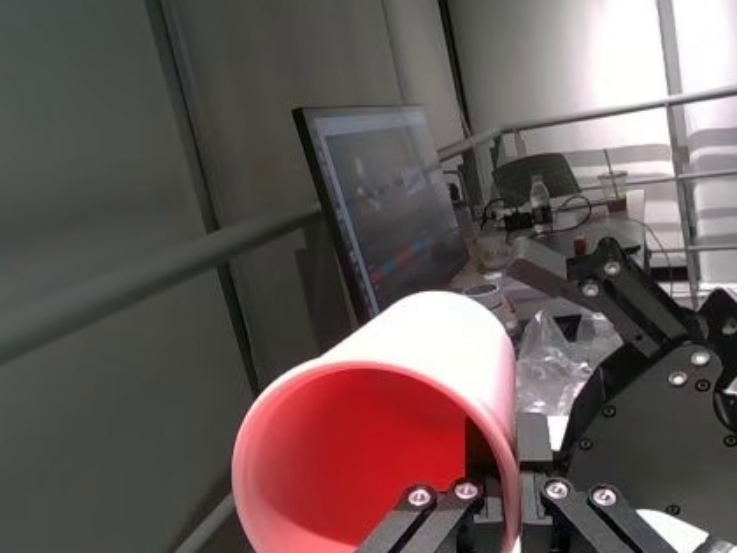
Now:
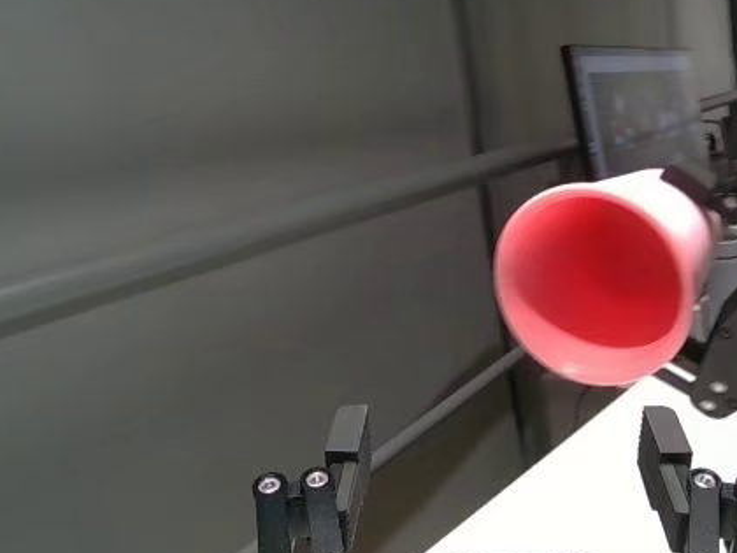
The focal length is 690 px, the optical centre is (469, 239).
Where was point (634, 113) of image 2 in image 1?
[376, 173]
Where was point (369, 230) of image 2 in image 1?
[85, 337]
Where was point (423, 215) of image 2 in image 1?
[154, 307]
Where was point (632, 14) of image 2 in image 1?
[361, 72]
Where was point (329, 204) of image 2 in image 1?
[18, 323]
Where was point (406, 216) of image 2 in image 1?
[132, 313]
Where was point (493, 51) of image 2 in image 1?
[218, 117]
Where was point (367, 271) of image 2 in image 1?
[88, 386]
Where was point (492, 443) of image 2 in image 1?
hidden
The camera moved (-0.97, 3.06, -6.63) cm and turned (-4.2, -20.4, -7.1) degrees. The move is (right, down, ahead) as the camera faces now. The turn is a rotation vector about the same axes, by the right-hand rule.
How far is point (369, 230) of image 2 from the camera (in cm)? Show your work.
In image 1: (85, 337)
Lens distortion: small
Without the rotation = (85, 337) rotated by (4.2, 20.4, 7.1) degrees = (359, 249)
Shift in y = 249 − 230 = 19 px
Pixels from centre = 249 − 239 = 10 px
Depth = (focal length × move down − pixels from centre × move ahead) ÷ shift = (690 × 3.06 − 10 × (-6.63)) ÷ 19 = (2111.4 − (-66.3)) ÷ 19 = 2177.7 ÷ 19 = 114.6 cm
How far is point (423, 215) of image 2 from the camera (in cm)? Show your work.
In image 1: (154, 307)
Lens distortion: small
Without the rotation = (154, 307) rotated by (4.2, 20.4, 7.1) degrees = (417, 231)
Shift in y = 231 − 215 = 16 px
Pixels from centre = 231 − 239 = -8 px
Depth = (focal length × move down − pixels from centre × move ahead) ÷ shift = (690 × 3.06 − (-8) × (-6.63)) ÷ 16 = (2111.4 − 53.04) ÷ 16 = 2058.36 ÷ 16 = 128.6 cm
